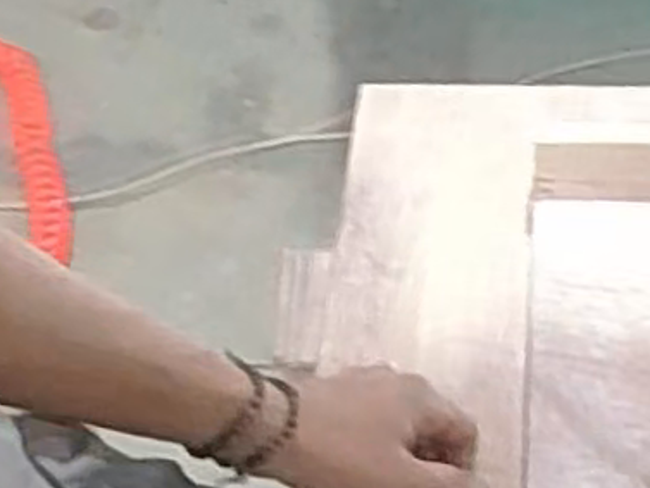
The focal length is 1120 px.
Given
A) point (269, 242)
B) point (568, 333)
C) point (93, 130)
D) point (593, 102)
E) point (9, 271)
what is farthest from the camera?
point (93, 130)

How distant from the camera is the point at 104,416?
0.503 m

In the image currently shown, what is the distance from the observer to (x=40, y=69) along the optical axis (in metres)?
2.335

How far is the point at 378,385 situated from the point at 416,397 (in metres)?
0.021

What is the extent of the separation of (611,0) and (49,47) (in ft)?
3.844

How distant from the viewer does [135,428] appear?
51.5 centimetres

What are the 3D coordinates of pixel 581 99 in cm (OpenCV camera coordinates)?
(17.8, -10.0, 76.4)

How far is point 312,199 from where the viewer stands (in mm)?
2007

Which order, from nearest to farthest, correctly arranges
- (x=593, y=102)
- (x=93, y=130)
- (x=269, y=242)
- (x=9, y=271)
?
1. (x=9, y=271)
2. (x=593, y=102)
3. (x=269, y=242)
4. (x=93, y=130)

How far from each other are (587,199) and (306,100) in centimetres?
160.4

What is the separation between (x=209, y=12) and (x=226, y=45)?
11.3 cm

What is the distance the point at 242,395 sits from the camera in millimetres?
512

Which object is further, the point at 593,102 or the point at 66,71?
the point at 66,71

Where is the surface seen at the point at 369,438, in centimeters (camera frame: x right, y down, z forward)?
(2.2, 9.3, 53.6)

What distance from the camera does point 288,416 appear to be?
1.719 ft

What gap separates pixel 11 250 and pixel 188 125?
1.746m

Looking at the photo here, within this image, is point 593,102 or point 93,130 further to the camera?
point 93,130

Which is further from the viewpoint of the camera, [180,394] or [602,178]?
[602,178]

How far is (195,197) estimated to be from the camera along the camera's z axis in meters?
2.066

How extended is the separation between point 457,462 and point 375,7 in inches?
73.06

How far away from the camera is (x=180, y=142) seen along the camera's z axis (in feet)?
7.110

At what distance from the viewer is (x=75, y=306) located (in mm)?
476

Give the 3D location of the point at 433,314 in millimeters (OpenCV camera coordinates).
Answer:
(67, 43, 684)
